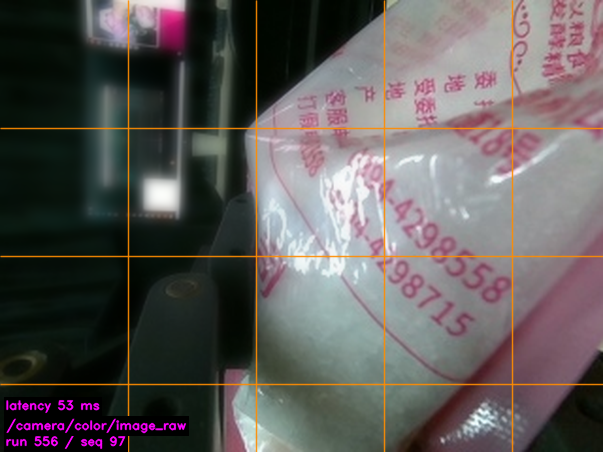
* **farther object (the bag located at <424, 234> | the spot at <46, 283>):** the spot at <46, 283>
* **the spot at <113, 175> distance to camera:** 2.1m
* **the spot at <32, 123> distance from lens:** 2.3m
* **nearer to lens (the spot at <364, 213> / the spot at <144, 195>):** the spot at <364, 213>
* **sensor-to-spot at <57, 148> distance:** 2.3m
